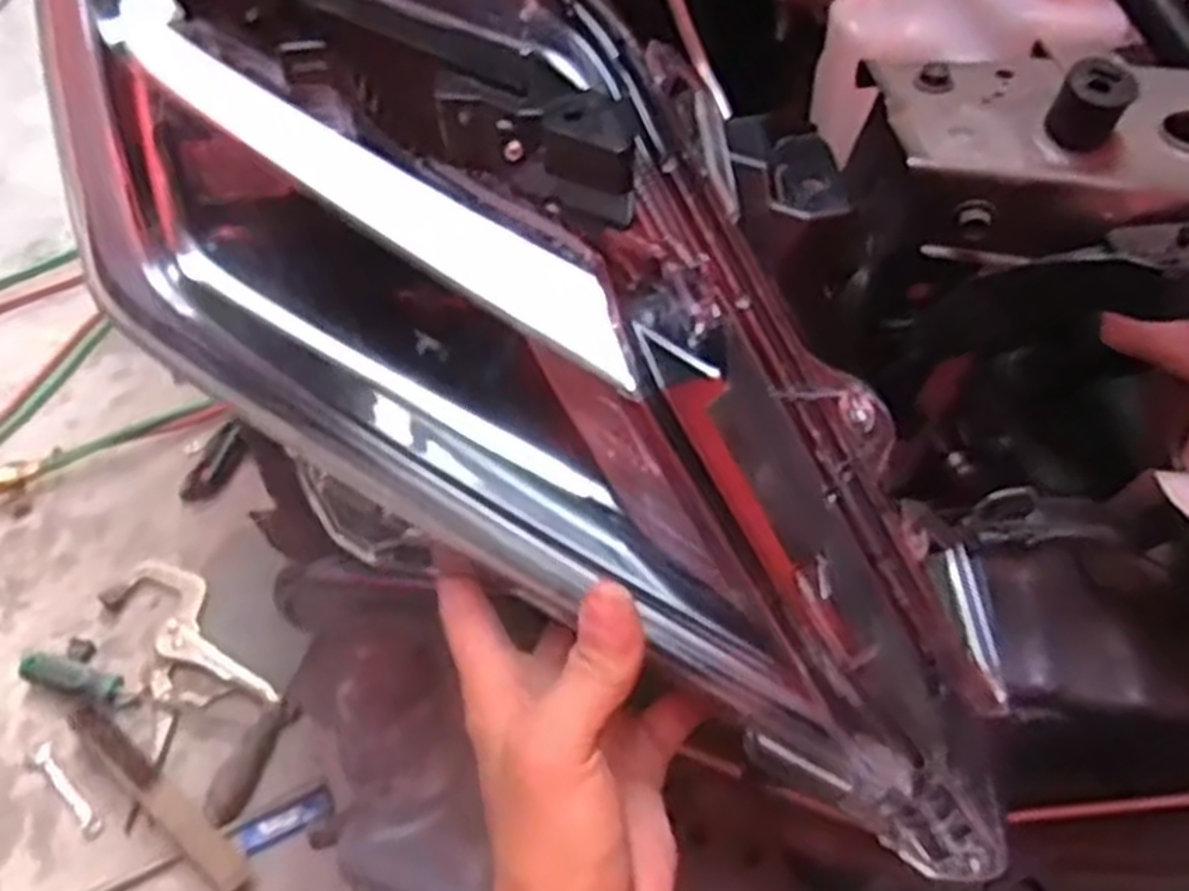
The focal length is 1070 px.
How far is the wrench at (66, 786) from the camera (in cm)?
97.4
